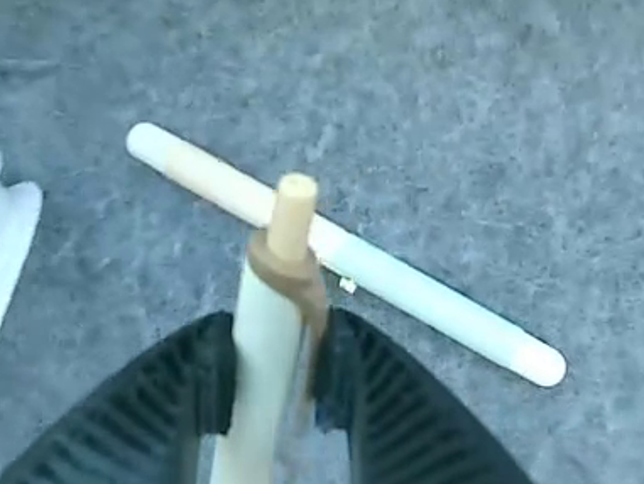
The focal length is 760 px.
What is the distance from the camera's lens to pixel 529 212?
0.214 meters

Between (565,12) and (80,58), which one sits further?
(80,58)

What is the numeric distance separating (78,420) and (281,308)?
35mm

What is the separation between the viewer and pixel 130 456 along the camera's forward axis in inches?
3.72

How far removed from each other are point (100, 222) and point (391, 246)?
0.304ft

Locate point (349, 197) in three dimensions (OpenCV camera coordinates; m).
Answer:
(0.008, -0.013, 0.224)

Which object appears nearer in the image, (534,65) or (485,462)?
(485,462)

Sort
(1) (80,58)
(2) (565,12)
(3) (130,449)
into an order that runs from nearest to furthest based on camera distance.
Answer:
(3) (130,449), (2) (565,12), (1) (80,58)

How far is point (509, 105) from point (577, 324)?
6.4cm

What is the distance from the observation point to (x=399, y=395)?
10.9cm

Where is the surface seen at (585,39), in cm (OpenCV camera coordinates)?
(7.1, -5.4, 20.2)

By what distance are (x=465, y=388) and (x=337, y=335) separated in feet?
0.373

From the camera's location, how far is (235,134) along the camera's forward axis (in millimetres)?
228

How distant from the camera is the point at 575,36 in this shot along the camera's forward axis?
20.3 centimetres

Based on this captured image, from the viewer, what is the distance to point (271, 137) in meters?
0.225

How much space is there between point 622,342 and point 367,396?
0.131 metres

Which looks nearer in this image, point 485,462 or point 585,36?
point 485,462

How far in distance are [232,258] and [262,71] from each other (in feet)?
0.187

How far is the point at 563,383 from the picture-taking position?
22.0 centimetres

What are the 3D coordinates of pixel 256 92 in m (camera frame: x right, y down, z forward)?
(-0.020, -0.045, 0.224)

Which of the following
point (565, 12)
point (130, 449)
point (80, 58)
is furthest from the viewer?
point (80, 58)

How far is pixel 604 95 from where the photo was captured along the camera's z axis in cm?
20.4

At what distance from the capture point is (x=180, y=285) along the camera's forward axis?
0.786 ft
